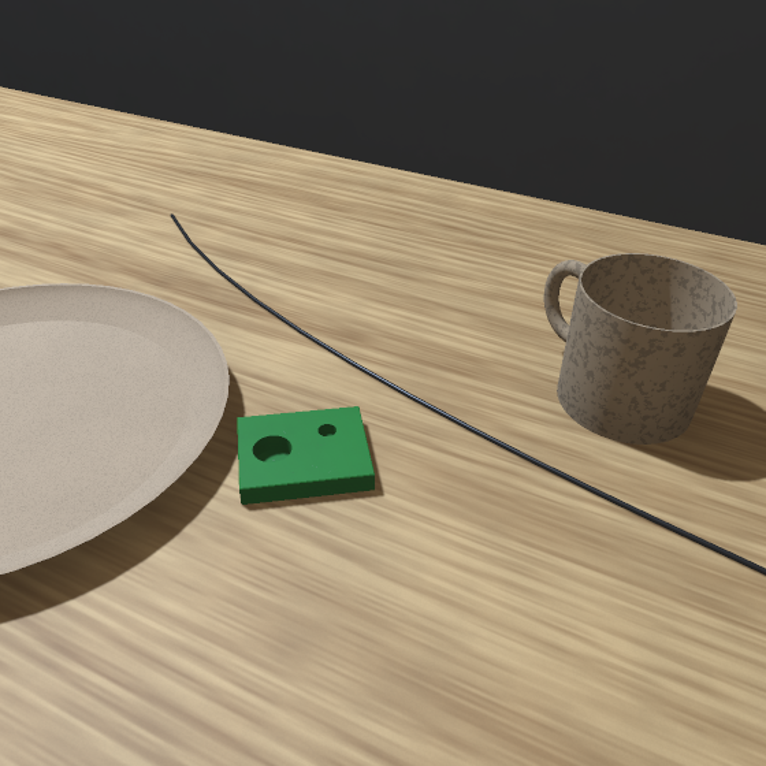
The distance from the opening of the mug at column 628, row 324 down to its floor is 0.07 meters.
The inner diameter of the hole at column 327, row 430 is 0.01 meters.
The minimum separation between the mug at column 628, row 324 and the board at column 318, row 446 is 0.13 meters.
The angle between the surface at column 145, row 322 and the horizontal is 29 degrees.
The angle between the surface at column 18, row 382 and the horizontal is 0 degrees.
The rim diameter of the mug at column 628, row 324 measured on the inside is 0.08 meters.
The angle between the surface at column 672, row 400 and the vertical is 1 degree.
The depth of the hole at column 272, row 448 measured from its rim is 0.01 meters.
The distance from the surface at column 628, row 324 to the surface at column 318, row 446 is 0.18 meters.
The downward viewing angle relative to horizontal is 38 degrees.
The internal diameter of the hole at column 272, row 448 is 0.02 meters.
